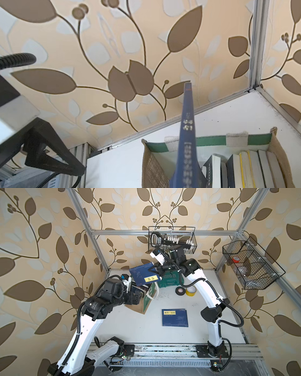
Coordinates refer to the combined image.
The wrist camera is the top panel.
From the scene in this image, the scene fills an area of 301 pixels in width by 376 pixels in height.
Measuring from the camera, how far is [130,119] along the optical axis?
756mm

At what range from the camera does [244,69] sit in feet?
2.329

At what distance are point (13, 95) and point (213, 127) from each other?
565 millimetres

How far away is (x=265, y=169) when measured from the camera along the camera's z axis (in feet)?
0.905

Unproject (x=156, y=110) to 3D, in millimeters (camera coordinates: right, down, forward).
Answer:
(32, 65, 753)

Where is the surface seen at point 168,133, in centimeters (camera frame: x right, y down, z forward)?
(7.1, 14.0, 67.6)

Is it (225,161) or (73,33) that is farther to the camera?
(73,33)

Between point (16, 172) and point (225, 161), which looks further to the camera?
point (16, 172)

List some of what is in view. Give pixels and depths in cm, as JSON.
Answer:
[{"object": "navy-blue paperback", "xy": [188, 170], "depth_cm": 8.5}]

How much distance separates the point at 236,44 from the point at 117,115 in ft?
1.680

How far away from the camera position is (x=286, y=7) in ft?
1.560

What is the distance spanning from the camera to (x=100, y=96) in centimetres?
67.6

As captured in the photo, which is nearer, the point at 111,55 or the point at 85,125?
the point at 111,55

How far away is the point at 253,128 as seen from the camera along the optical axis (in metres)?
0.558

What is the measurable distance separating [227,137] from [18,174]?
852 millimetres

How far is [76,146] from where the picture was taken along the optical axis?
0.783 metres

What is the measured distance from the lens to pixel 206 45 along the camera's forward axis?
63.1 cm

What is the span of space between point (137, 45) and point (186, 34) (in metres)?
0.160
